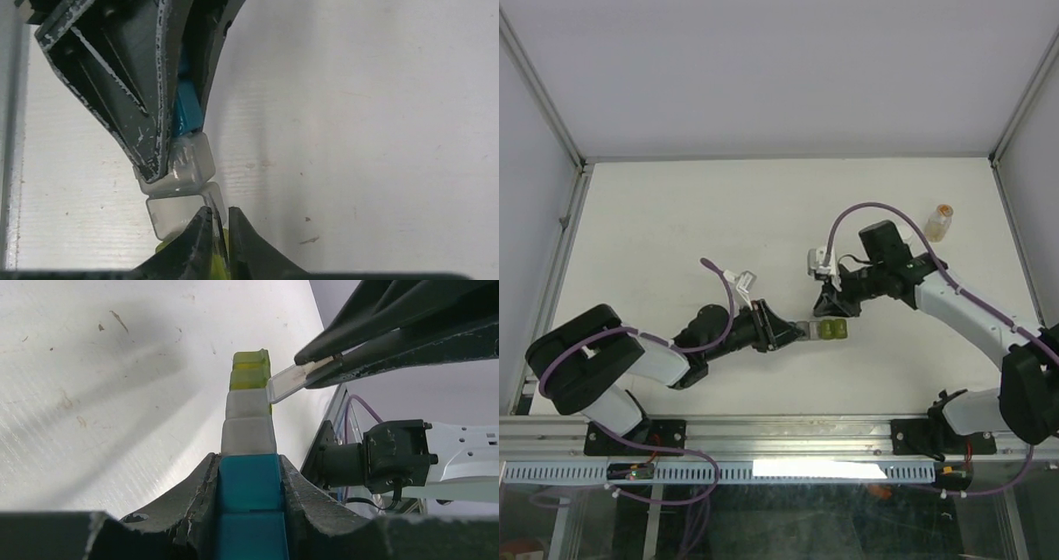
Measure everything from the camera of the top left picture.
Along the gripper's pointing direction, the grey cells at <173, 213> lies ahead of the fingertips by 14 millimetres.
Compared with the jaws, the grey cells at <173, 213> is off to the left.
